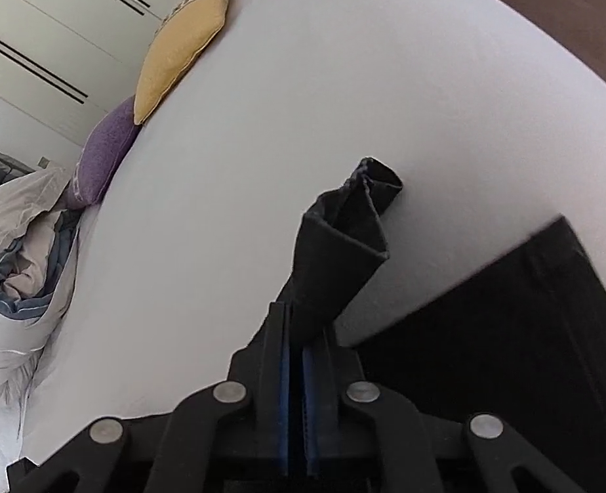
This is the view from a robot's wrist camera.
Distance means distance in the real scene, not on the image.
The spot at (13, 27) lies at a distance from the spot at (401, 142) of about 2696 mm.
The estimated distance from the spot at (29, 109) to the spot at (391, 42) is 2826 mm.
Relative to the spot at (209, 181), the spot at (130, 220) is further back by 224 mm.
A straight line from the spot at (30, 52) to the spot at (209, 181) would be 2412 mm long.
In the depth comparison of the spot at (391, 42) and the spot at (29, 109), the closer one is the spot at (391, 42).
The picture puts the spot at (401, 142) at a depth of 291 mm.
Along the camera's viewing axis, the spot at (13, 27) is 1752 mm out.
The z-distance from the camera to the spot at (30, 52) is 1906 mm.
